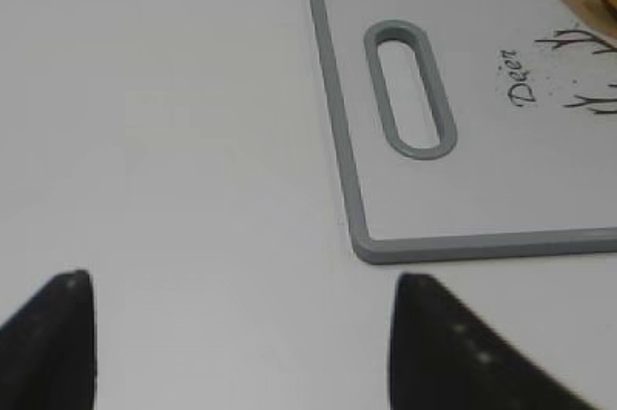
Input: Suppose the image is cut down the middle and the two halves trade places. Would the grey-rimmed white cutting board at <579, 147> then sit in the left-hand half?
1) no
2) yes
Output: 2) yes
Input: If the image centre were the origin and the x-axis pointed right, would the grey-rimmed white cutting board at <579, 147>'s x value be positive or negative?
1) negative
2) positive
Output: 2) positive
